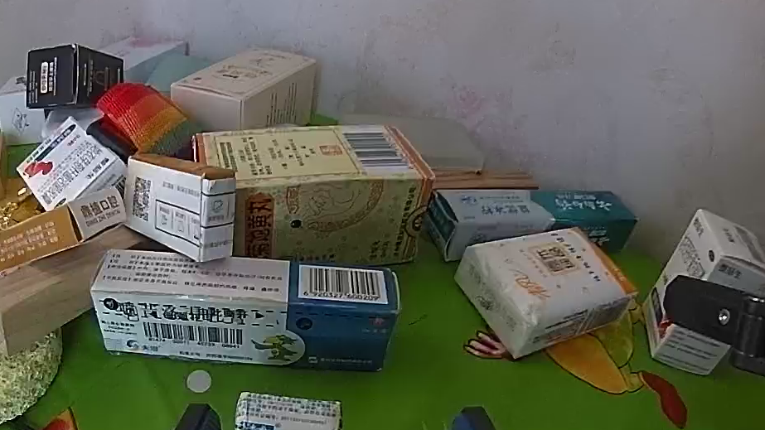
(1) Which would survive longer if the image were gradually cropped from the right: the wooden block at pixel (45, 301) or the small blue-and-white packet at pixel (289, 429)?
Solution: The wooden block.
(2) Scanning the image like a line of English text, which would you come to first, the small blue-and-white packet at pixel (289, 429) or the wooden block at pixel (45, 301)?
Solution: The wooden block.
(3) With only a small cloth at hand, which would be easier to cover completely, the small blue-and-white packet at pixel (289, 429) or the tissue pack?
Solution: The small blue-and-white packet.
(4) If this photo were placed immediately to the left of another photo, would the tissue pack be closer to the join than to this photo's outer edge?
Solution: Yes.
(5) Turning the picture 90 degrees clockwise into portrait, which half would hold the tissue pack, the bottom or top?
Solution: Bottom.
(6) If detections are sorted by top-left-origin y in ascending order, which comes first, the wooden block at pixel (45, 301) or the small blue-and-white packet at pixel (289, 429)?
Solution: The wooden block.
